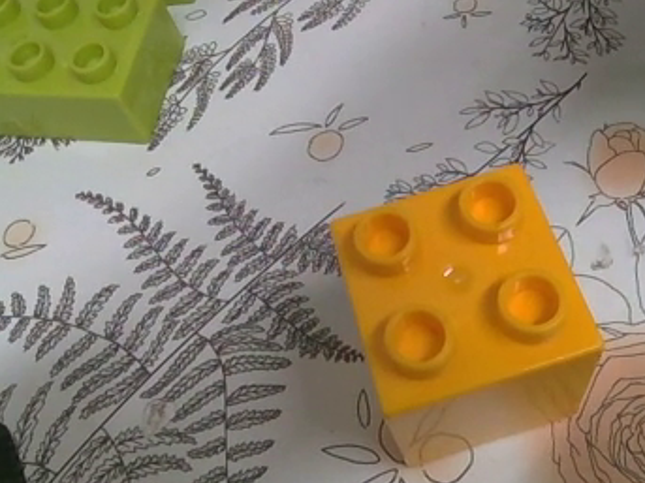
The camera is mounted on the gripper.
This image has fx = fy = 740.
How far do you have to raise or lower the gripper, in its own frame, to point straight at the orange brick at <480, 335>? Measure in cm.

1 up

How close are the fingertips to the green toy block at <55, 62>, distance-wise? Measure in cm.

12

